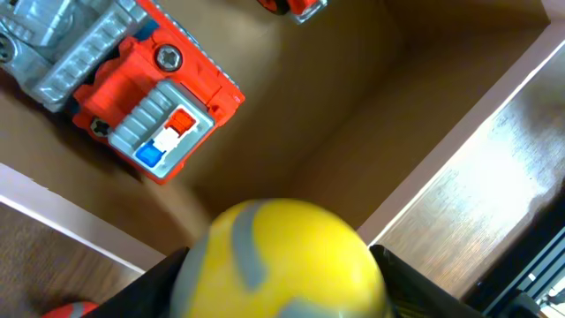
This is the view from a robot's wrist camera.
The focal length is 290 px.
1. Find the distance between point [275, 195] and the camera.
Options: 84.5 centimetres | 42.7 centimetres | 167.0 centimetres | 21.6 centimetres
21.6 centimetres
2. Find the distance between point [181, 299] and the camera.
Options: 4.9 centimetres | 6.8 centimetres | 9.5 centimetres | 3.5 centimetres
6.8 centimetres
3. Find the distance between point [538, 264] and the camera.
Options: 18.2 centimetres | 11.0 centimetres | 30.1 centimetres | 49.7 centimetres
30.1 centimetres
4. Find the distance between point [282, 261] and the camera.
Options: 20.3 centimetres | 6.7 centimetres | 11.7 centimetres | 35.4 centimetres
6.7 centimetres
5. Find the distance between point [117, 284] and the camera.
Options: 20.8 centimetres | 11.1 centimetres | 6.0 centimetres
20.8 centimetres
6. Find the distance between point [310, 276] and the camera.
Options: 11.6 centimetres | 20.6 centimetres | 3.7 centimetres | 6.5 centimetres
6.5 centimetres
